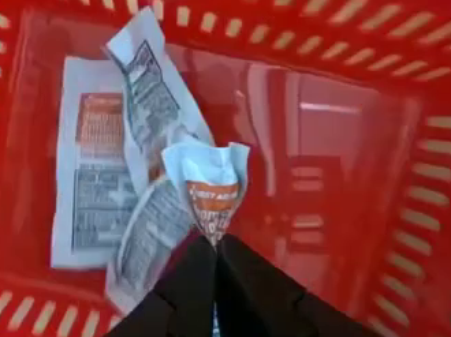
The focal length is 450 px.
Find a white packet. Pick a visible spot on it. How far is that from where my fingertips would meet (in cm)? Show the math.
Where the fingertips would meet: pixel (210, 255), depth ≈ 10.9 cm
White packet: pixel (97, 197), depth ≈ 13.2 cm
Forward = object depth - fingertip depth = 13.2 - 10.9 = 2.3 cm
Right of the fingertips ≈ -3.1 cm
Down from the fingertips ≈ -1.3 cm
Distance = √(forward² + right² + down²) = √(2.3² + (-3.1)² + (-1.3)²) = 4.1 cm
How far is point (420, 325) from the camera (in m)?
0.120
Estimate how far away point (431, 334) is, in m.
0.116
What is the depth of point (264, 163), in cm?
13.6
